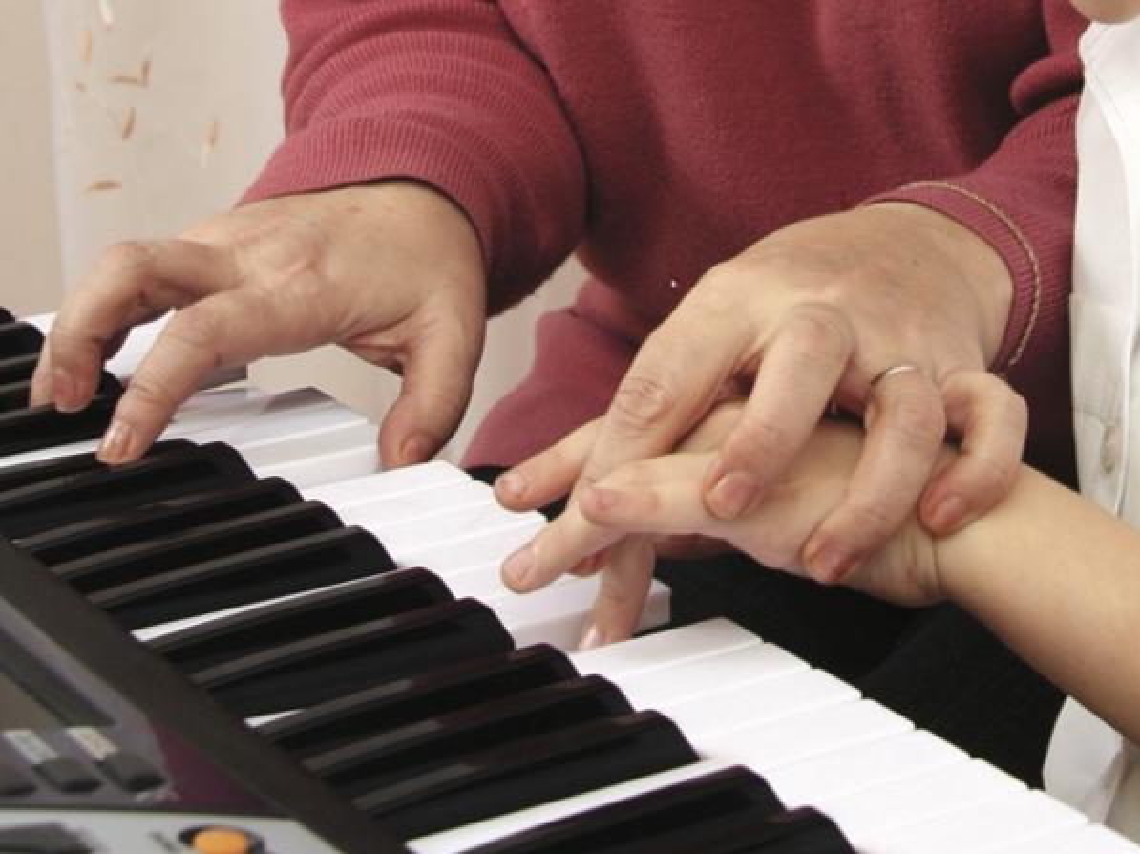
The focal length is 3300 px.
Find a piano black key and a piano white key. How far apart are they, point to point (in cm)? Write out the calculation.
Piano black key: at (529, 772), depth ≈ 82.3 cm
Piano white key: at (644, 784), depth ≈ 82.4 cm
Gap across the image ≈ 2.9 cm
Depth gap = 82.4 − 82.3 = 0.1 cm
Straight-line distance = √(gap across the image² + depth gap²) = √(2.9² + 0.1²) = 2.9 cm
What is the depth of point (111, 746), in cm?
80.6
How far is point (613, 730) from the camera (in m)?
0.841
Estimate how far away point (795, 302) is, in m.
0.988
